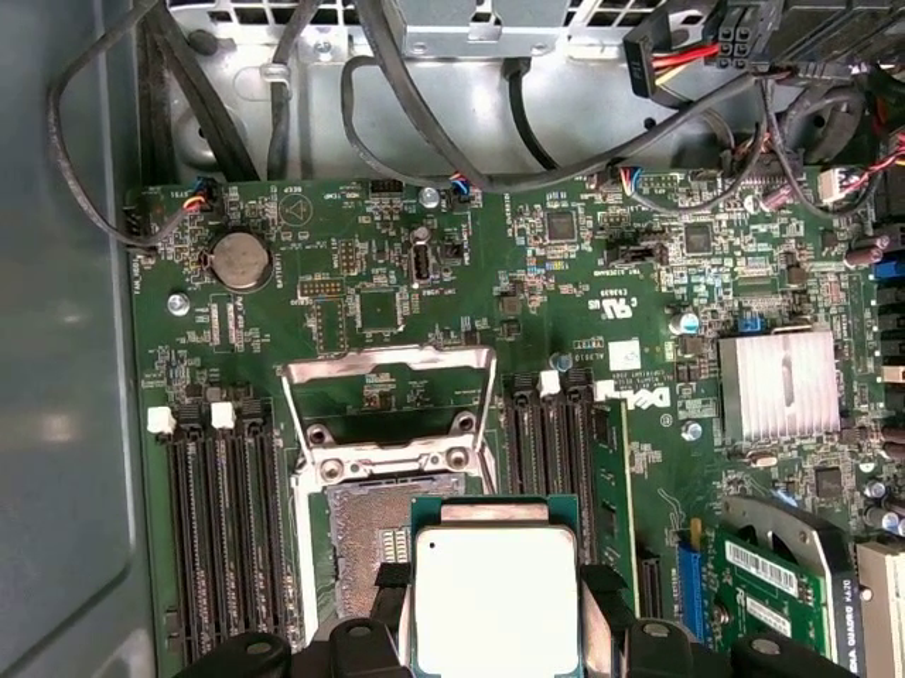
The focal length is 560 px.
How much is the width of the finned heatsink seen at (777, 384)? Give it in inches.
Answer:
About 1.9 in
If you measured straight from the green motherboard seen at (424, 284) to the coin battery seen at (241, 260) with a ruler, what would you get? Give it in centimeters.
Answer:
About 6.7 cm
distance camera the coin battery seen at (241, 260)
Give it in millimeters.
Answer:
About 201 mm
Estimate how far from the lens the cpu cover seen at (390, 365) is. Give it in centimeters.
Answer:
About 21.1 cm
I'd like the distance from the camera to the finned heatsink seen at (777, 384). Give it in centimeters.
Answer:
About 22.2 cm
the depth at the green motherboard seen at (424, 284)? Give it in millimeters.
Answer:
About 214 mm
